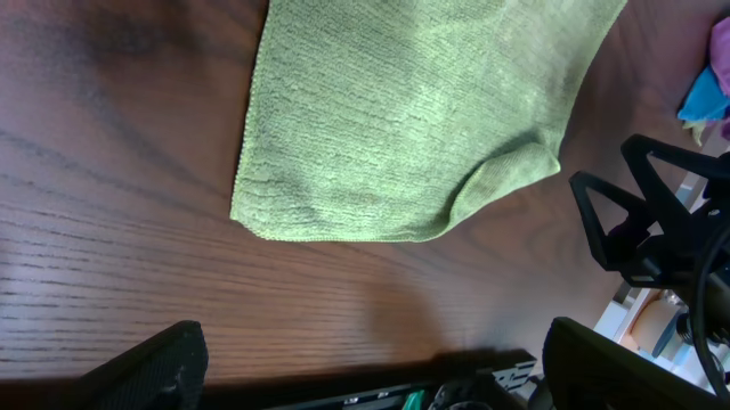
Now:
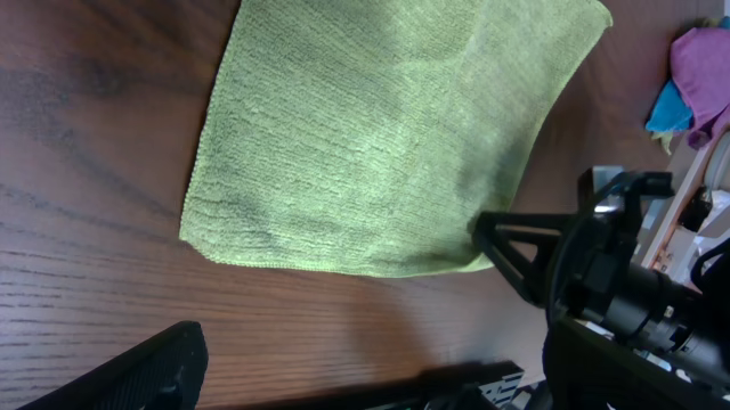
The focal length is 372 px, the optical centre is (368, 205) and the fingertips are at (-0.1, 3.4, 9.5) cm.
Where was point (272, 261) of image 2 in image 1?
[316, 235]
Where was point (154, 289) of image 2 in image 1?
[179, 258]
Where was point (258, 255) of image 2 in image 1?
[304, 230]
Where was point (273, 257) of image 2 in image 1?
[317, 231]
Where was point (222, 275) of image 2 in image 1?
[248, 247]
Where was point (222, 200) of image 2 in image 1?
[270, 179]
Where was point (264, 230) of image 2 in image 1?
[308, 205]
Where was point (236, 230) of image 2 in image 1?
[284, 208]
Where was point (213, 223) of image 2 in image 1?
[263, 203]
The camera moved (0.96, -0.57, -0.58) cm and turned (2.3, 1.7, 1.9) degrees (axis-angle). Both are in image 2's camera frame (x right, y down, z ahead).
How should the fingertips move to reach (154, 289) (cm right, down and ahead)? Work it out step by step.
Same point in image 1: (179, 258)
Lens distortion: small
Corrected for the turn = (179, 258) rotated by (-2.3, -1.7, -1.9) degrees = (166, 281)
Parallax in x = 166 − 154 = 12 px
Pixels from centre = 166 − 368 = -202 px
Depth = (focal length × move right − pixels from centre × move ahead) ÷ parallax = (372 × 0.96 − (-202) × (-0.58)) ÷ 12 = (357.12 − 117.16) ÷ 12 = 239.96 ÷ 12 = 20.0 cm
Right of the camera = (x − centre x) × depth ÷ focal length = (154 − 368) × 20.0 ÷ 372 = -11.5 cm
Down from the camera = (y − centre y) × depth ÷ focal length = (289 − 205) × 20.0 ÷ 372 = 4.5 cm
From the fingertips = (right, down, depth) − fingertips = (-11.5, 4.5, 20.0) − (-0.1, 3.4, 9.5) = (-11.4, 1.1, 10.5) cm
Between the fingers? no
